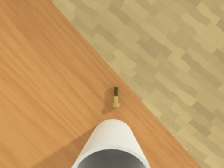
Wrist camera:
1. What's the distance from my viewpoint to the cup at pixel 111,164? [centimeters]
Roughly 29.4 centimeters.
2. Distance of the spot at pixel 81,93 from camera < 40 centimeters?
Yes
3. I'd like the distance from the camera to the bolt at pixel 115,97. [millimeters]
About 297 millimeters from the camera.
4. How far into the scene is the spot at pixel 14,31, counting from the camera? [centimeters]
The spot at pixel 14,31 sits about 29.6 centimeters away.
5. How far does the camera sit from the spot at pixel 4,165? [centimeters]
I'd say 32.0 centimeters.
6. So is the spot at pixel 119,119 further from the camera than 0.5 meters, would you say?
No
